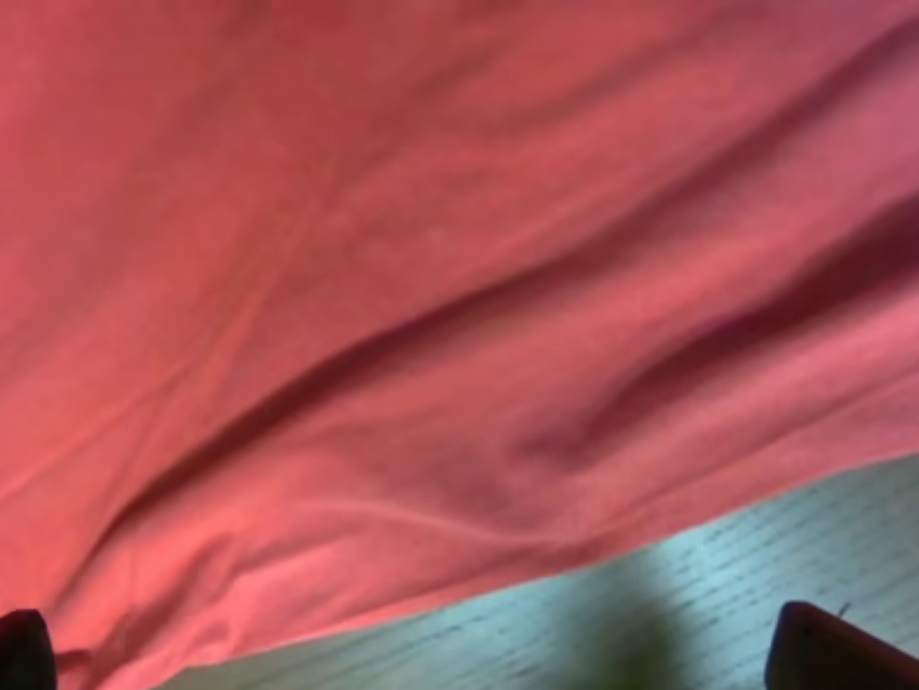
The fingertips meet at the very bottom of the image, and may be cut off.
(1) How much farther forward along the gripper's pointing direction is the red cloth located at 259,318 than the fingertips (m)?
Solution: 0.146 metres.
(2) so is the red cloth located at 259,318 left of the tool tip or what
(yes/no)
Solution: Yes.
